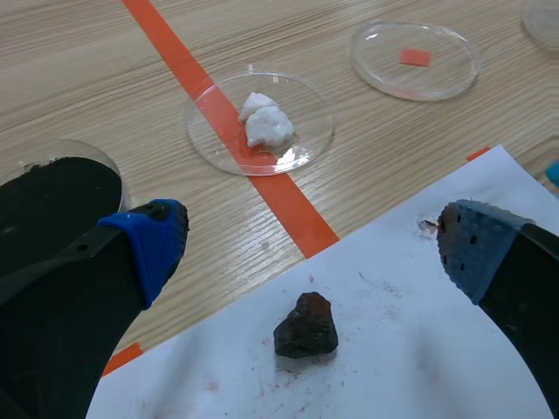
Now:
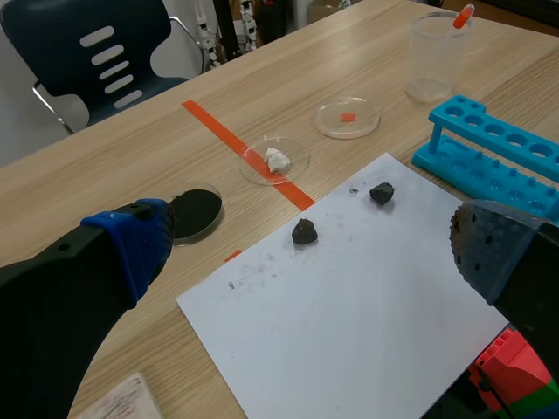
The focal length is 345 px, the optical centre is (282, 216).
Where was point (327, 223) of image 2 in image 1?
[362, 304]
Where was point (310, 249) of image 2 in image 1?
[315, 375]
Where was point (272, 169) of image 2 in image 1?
[252, 141]
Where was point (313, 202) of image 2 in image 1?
[333, 237]
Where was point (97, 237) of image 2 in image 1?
on the gripper
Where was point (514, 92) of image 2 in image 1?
out of view
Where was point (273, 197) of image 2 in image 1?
[245, 209]
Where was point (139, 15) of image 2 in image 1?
out of view
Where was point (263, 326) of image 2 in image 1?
out of view
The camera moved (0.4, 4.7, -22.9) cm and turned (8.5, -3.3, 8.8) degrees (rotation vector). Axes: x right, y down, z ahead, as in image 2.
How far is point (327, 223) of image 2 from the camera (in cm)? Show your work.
Match in image 1: (362, 304)
Lens distortion: small
Corrected for the turn = (362, 304) rotated by (-8.5, 3.3, -8.8) degrees = (405, 347)
Shift in y = 347 - 223 = 124 px
Pixels from centre = 347 - 216 = 131 px
Depth = (focal length * move down - pixels from centre * move ahead) / shift = (345 * 4.7 - 131 * (-22.9)) / 124 = (1621.5 - (-2999.9)) / 124 = 4621.4 / 124 = 37.3 cm
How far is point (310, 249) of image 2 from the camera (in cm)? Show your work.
Match in image 1: (315, 375)
Lens distortion: small
Corrected for the turn = (315, 375) rotated by (-8.5, 3.3, -8.8) degrees = (369, 434)
Shift in y = 434 - 249 = 185 px
Pixels from centre = 434 - 216 = 218 px
Depth = (focal length * move down - pixels from centre * move ahead) / shift = (345 * 4.7 - 218 * (-22.9)) / 185 = (1621.5 - (-4992.2)) / 185 = 6613.7 / 185 = 35.7 cm
